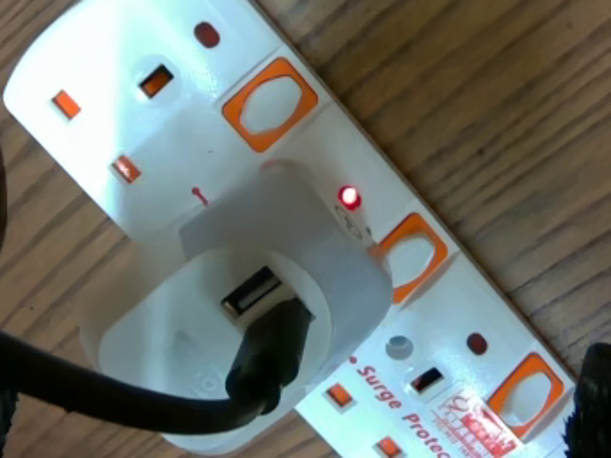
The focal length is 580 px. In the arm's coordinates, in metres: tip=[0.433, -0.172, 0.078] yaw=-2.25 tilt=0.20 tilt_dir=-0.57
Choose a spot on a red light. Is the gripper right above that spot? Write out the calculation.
Red light: pixel (354, 201)
Spot straight below the gripper: (300, 334)
Error right in the picture ≈ 0.013 m
Error up in the picture ≈ 0.011 m
Picture right, in the arm's axes = (cos(yaw), sin(yaw)) = (cos(-2.25), sin(-2.25)) = (-0.628, -0.778)
Picture up, in the arm's axes = (-sin(yaw), cos(yaw)) = (0.778, -0.628)
Move = error right * picture right + error up * picture up = 0.013 * (-0.628, -0.778) + 0.011 * (0.778, -0.628) = (0.000, -0.017) m
Target = tip + move = (0.433, -0.172) + (0.000, -0.017) = (0.433, -0.189) m
Distance to move = sqrt(0.000^2 + (-0.017)^2) = 0.017 m
Lined up (within 0.02 m)? 0.017 < 0.02, so yes
